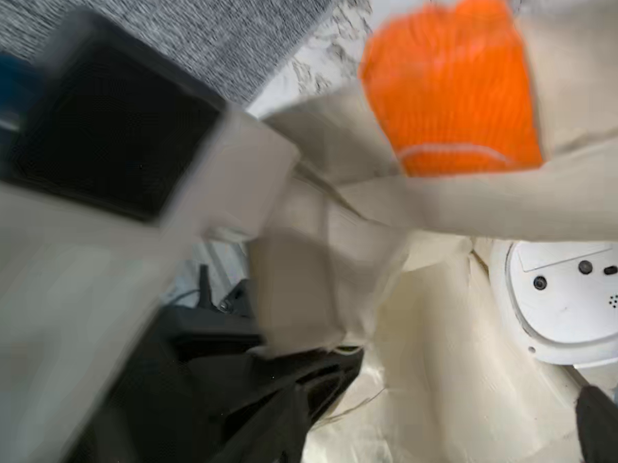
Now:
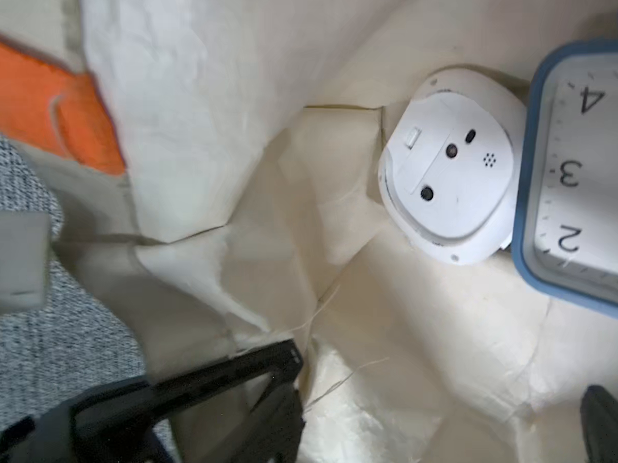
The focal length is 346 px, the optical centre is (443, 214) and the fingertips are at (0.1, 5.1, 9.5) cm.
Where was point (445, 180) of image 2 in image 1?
[564, 285]
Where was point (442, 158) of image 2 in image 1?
[572, 265]
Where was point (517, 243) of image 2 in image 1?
out of view
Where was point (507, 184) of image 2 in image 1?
out of view
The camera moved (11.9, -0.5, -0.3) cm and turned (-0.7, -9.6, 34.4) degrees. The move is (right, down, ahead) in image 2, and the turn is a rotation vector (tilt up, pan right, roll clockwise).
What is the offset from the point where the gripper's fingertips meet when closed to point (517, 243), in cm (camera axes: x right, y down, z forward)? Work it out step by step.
Match in image 1: out of view, so can't triangulate
Estimated depth ≈ 14.9 cm
Right of the camera = (x - centre x) * depth / focal length = (517 - 443) * 14.9 / 346 = 3.2 cm
Down from the camera = (y - centre y) * depth / focal length = (243 - 214) * 14.9 / 346 = 1.2 cm
From the fingertips = (right, down, depth) - fingertips = (3.2, 1.2, 14.9) - (0.1, 5.1, 9.5) = (3.1, -3.9, 5.4) cm
Would closing now pinch that exact spot? no
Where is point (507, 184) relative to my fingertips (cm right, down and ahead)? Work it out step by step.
Match in image 1: out of view, so can't triangulate
Estimated depth ≈ 16.9 cm
Right of the camera ≈ 3.1 cm
Down from the camera ≈ -1.3 cm
From the fingertips = (right, down, depth) - fingertips = (3.1, -1.3, 16.9) - (0.1, 5.1, 9.5) = (3.0, -6.4, 7.4) cm
Would closing now pinch that exact spot? no
